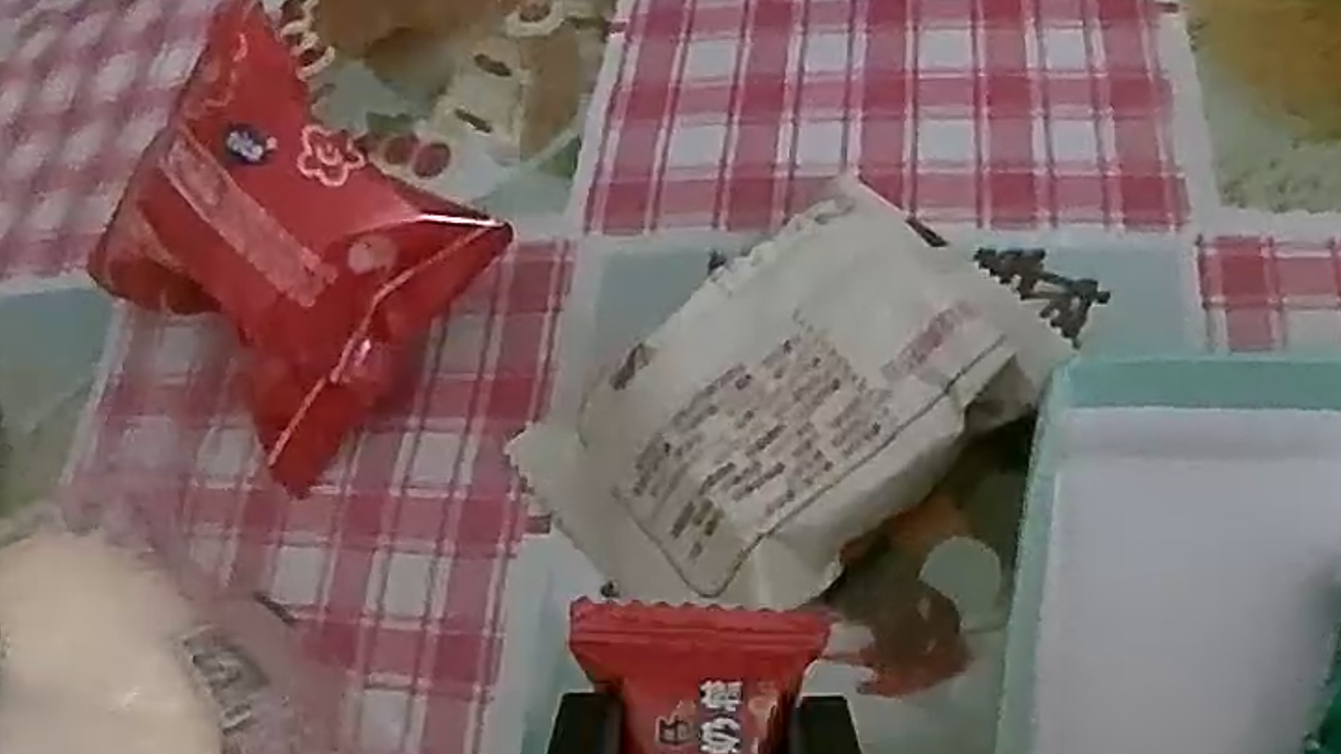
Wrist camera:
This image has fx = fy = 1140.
Q1. In terms of width, is the white snack pack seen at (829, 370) larger than 0.091 m? Write 1 for yes and 0 for no.
A1. 0

Q2. Which way does the white snack pack need to move relative to the camera to reach the small red milk-candy packet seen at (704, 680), farther or closer?
A2. Closer.

Q3. In the camera image, is the small red milk-candy packet up or down from the white snack pack?
A3. Down.

